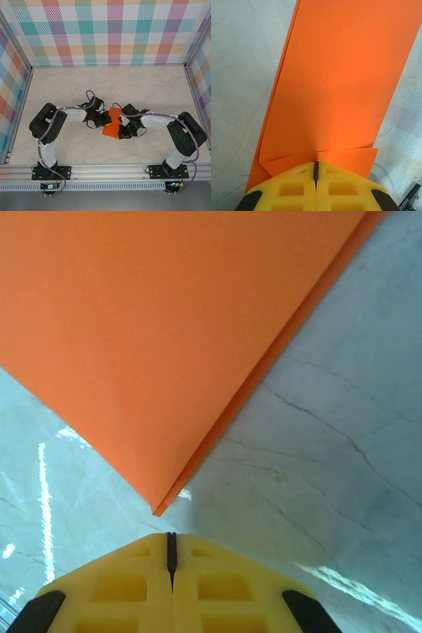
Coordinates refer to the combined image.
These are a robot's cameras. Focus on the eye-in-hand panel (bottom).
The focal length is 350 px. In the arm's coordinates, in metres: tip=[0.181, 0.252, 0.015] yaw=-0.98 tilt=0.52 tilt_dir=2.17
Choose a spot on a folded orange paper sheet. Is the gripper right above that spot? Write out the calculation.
Folded orange paper sheet: at (136, 325)
Where the gripper would land: (186, 533)
Error right in the picture ≈ -0.011 m
Error up in the picture ≈ 0.058 m
Picture right, in the arm's axes = (cos(yaw), sin(yaw)) = (cos(-0.98), sin(-0.98)) = (0.557, -0.830)
Picture up, in the arm's axes = (-sin(yaw), cos(yaw)) = (0.830, 0.557)
Move = error right × picture right + error up × picture up = -0.011 × (0.557, -0.830) + 0.058 × (0.830, 0.557) = (0.042, 0.041) m
New position = tip + move = (0.181, 0.252) + (0.042, 0.041) = (0.223, 0.293) m
Distance to move = √(0.042² + 0.041²) = 0.059 m
Lined up (within 0.02 m)? 0.059 ≥ 0.02, so no
